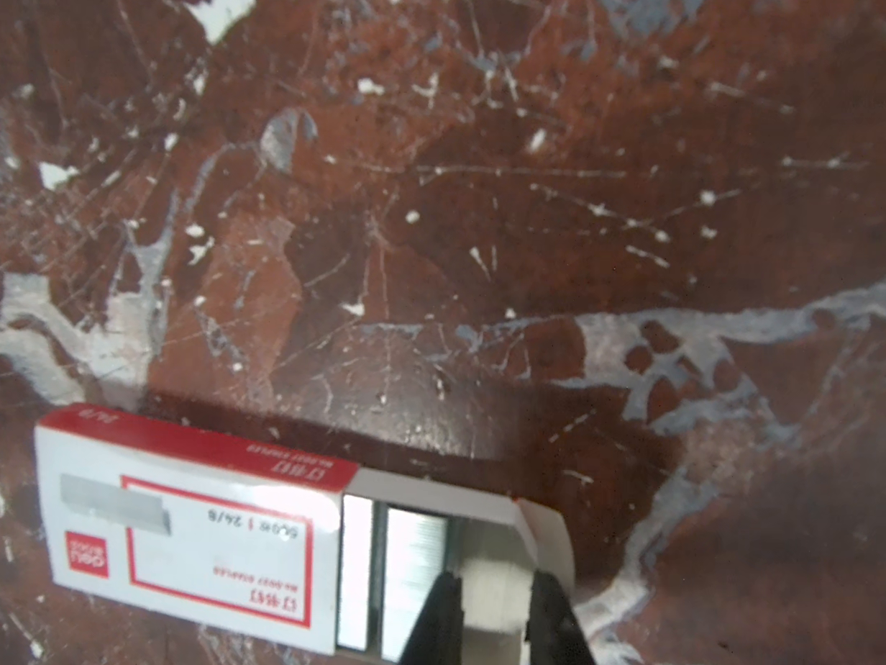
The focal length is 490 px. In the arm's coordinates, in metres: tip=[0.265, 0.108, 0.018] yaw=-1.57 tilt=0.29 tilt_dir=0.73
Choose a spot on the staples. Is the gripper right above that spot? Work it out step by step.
Staples: at (414, 555)
Spot straight below the gripper: (485, 592)
Gap right in the image ≈ -0.015 m
Gap up in the image ≈ 0.005 m
Image right, in the arm's axes = (cos(yaw), sin(yaw)) = (cos(-1.57), sin(-1.57)) = (0.001, -1.000)
Image up, in the arm's axes = (-sin(yaw), cos(yaw)) = (1.000, 0.001)
Move = gap right × image right + gap up × image up = -0.015 × (0.001, -1.000) + 0.005 × (1.000, 0.001) = (0.005, 0.015) m
Goal = tip + move = (0.265, 0.108) + (0.005, 0.015) = (0.270, 0.123) m
Length of the move = √(0.005² + 0.015²) = 0.016 m
Lined up (within 0.02 m)? 0.016 < 0.02, so yes
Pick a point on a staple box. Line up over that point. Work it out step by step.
Staple box: at (190, 525)
Spot straight below the gripper: (485, 592)
Gap right in the image ≈ -0.063 m
Gap up in the image ≈ 0.007 m
Image right, in the arm's axes = (cos(yaw), sin(yaw)) = (cos(-1.57), sin(-1.57)) = (0.001, -1.000)
Image up, in the arm's axes = (-sin(yaw), cos(yaw)) = (1.000, 0.001)
Move = gap right × image right + gap up × image up = -0.063 × (0.001, -1.000) + 0.007 × (1.000, 0.001) = (0.007, 0.063) m
Goal = tip + move = (0.265, 0.108) + (0.007, 0.063) = (0.272, 0.171) m
Length of the move = √(0.007² + 0.063²) = 0.063 m
Lined up already (within 0.02 m)? 0.063 ≥ 0.02, so no
